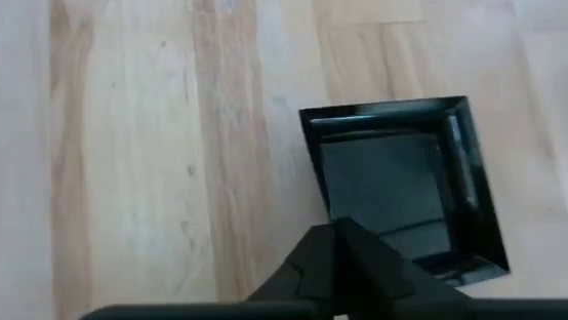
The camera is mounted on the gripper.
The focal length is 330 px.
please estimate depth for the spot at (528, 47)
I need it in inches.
5.1 in
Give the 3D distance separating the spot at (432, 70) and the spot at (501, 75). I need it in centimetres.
2.9 cm
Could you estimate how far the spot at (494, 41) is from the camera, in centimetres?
12.7 cm
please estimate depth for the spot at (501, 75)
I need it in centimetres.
12.4 cm
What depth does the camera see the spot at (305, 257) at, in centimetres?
7.5 cm
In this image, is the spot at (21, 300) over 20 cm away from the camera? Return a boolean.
false
